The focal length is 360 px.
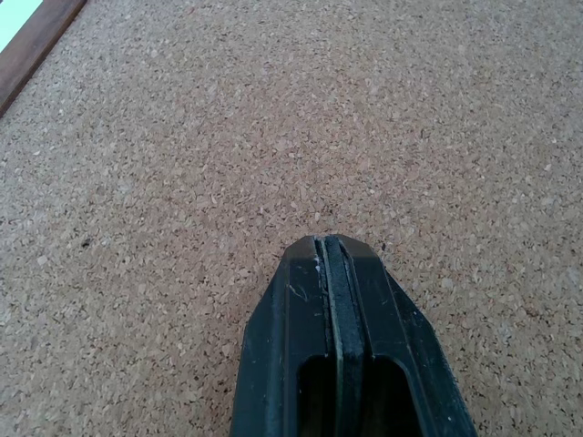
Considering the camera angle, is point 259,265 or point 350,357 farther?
point 259,265

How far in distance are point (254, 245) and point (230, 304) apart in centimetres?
1.9

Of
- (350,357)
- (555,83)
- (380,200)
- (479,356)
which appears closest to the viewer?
(350,357)

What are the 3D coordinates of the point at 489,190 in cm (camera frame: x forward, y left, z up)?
(11.4, -6.4, 0.9)

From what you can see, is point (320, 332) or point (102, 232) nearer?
point (320, 332)

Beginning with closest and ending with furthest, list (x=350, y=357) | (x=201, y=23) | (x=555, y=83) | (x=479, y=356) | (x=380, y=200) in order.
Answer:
(x=350, y=357), (x=479, y=356), (x=380, y=200), (x=555, y=83), (x=201, y=23)

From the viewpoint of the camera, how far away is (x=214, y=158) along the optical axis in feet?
0.41

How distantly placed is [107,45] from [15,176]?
0.233ft

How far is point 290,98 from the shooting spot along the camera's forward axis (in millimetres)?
136

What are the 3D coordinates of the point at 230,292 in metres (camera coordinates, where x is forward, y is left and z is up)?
(0.101, 0.017, -0.021)

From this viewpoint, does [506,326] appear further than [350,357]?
Yes

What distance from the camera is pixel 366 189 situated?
116 millimetres

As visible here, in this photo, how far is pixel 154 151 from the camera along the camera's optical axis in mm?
127

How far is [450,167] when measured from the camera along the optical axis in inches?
4.71

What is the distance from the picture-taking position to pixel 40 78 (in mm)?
149

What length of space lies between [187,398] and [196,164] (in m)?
0.07

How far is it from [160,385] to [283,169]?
0.07 metres

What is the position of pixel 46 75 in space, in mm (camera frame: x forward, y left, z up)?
(150, 102, 61)

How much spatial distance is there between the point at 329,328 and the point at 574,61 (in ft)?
0.51

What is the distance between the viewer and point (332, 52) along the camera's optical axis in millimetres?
148

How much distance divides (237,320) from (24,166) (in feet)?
0.32

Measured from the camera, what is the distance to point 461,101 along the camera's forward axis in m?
0.13

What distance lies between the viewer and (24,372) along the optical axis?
9.4 cm
